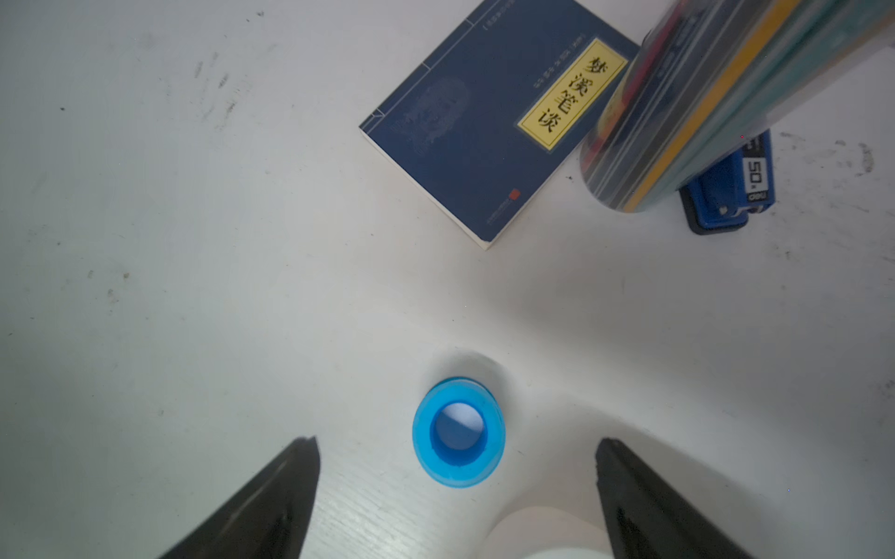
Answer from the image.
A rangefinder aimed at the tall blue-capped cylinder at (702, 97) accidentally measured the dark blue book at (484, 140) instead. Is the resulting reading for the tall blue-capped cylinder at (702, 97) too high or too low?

Too high.

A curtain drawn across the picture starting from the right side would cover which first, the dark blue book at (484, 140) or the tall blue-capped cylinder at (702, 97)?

The tall blue-capped cylinder.

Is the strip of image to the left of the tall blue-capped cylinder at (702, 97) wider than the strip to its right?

Yes.

